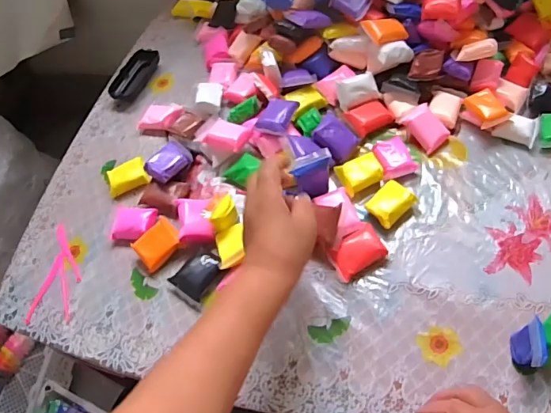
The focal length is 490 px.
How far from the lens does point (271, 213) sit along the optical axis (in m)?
0.459

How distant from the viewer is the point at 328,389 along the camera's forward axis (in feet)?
1.624

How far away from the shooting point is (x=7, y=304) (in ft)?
1.982

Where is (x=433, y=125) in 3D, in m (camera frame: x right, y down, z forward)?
(0.219, -0.113, 0.649)

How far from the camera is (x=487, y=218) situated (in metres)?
0.579

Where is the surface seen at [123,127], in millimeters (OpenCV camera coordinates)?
(-245, -124, 752)

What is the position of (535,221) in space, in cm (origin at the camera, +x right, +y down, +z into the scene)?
(33.3, 2.2, 56.6)

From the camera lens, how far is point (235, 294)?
39.9 centimetres

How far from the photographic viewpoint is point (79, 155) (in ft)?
2.410

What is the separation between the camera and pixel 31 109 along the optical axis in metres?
1.520

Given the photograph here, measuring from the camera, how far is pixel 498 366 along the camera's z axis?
0.477m

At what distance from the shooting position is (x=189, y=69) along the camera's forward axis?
2.647ft
